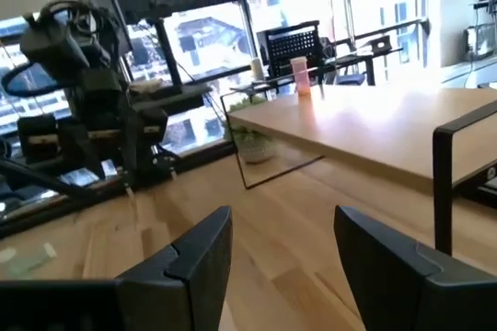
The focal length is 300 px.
**Question:** What's the horizontal offset of the pink bottle located at <300, 61> from the tool tip in this view?
1. left by 6 centimetres
2. right by 6 centimetres
**Answer:** 2. right by 6 centimetres

**Question:** if the hand moves 24 centimetres straight ahead, does it still fall short of the pink bottle located at <300, 61>
1. No
2. Yes
**Answer:** 2. Yes

**Question:** Would the jaws have to travel up or down in the wrist-cam image to be aimed directly at the pink bottle located at <300, 61>?
1. up
2. down
**Answer:** 1. up

